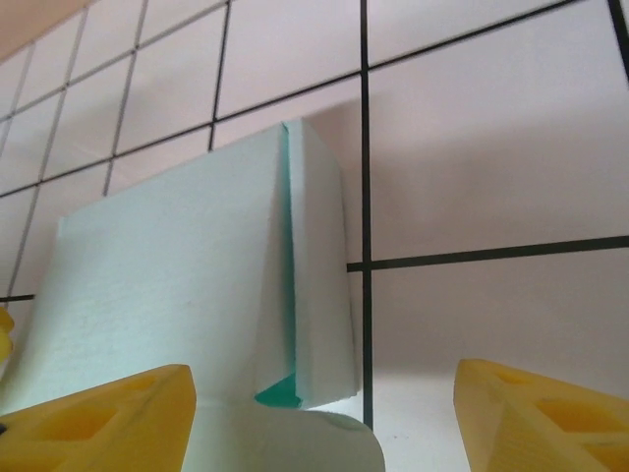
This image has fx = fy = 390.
Need depth of the paper box at pixel (167,275) from the camera. Answer missing if you can't see it.
Answer:
Measured from the camera, the paper box at pixel (167,275) is 143 mm away.
In this picture, how far from the camera is point (569,118)?
Answer:
From the lens, point (569,118) is about 140 mm away.
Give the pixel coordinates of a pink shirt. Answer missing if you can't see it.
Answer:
missing
